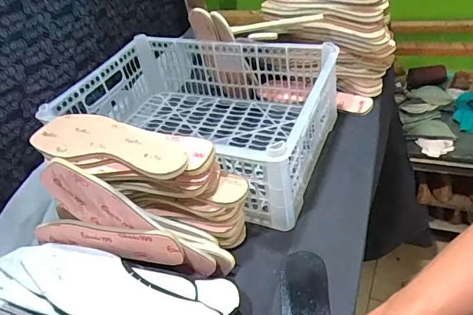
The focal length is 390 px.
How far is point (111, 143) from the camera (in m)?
0.511
